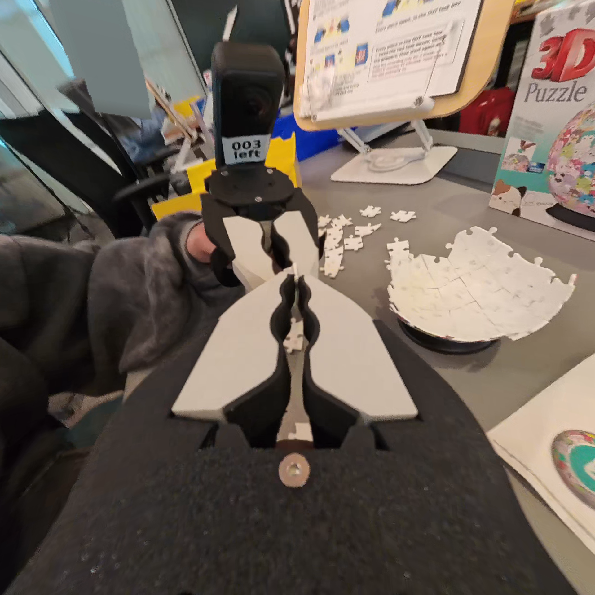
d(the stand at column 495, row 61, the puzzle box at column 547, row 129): 13 centimeters
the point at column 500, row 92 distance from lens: 190 centimeters
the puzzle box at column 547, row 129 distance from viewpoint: 26 centimeters
